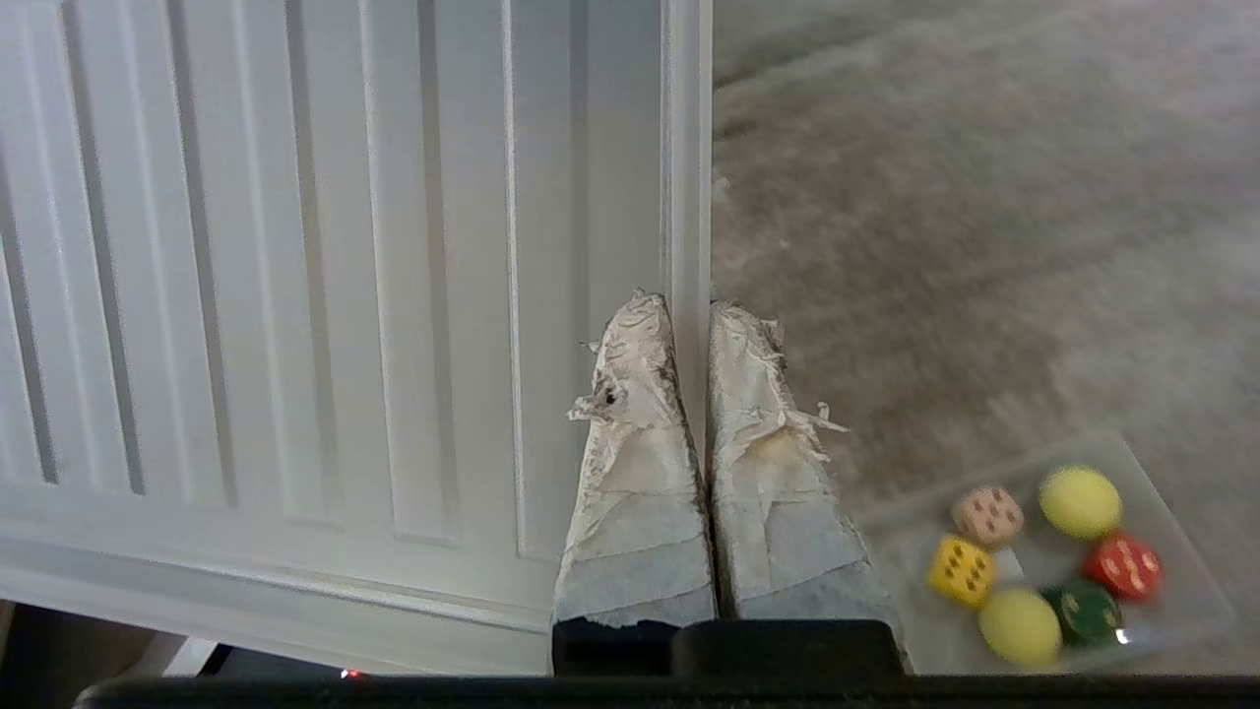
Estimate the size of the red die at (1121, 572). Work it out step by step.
True size ~ 5.4 cm
Opposite edges: (1110, 591), (1141, 543)
Size in pixels = sqrt((1141 - 1110)**2 + (591 - 543)**2) = 57 px
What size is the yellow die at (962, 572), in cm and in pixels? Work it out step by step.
True size ~ 5.8 cm
Opposite edges: (951, 599), (974, 544)
Size in pixels = sqrt((974 - 951)**2 + (599 - 544)**2) = 60 px
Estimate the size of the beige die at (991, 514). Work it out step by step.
True size ~ 5.9 cm
Opposite edges: (969, 537), (1010, 496)
Size in pixels = sqrt((1010 - 969)**2 + (537 - 496)**2) = 58 px
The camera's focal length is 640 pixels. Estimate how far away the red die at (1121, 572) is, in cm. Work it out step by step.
Depth = focal length * true size / size in pixels = 640 * 5.4 / 57 = 60.6 cm
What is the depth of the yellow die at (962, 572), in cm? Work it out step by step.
Depth = focal length * true size / size in pixels = 640 * 5.8 / 60 = 61.9 cm
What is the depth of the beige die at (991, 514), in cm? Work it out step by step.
Depth = focal length * true size / size in pixels = 640 * 5.9 / 58 = 65.1 cm
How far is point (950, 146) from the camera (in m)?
0.842
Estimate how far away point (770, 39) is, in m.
0.973
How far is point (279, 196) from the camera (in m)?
0.201
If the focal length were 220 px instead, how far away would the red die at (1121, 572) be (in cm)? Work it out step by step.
Depth = focal length * true size / size in pixels = 220 * 5.4 / 57 = 20.8 cm
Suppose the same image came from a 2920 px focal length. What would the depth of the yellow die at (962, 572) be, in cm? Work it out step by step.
Depth = focal length * true size / size in pixels = 2920 * 5.8 / 60 = 282.3 cm
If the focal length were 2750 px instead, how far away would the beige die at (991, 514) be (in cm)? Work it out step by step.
Depth = focal length * true size / size in pixels = 2750 * 5.9 / 58 = 279.7 cm
